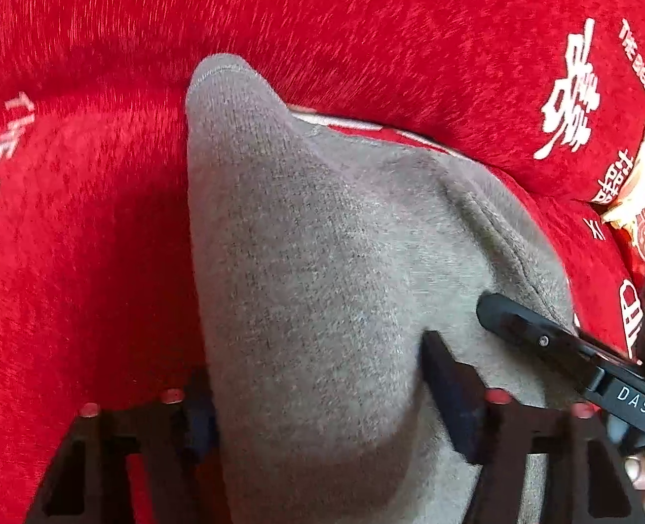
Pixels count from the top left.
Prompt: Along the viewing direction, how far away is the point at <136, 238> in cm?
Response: 13.6 cm

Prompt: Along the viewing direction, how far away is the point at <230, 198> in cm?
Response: 9.1 cm

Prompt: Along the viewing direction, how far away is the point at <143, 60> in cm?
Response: 13.3 cm

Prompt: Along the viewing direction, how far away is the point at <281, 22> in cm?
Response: 13.5 cm

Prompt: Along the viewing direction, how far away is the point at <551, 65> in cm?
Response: 18.6 cm

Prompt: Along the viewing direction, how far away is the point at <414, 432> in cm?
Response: 8.8 cm

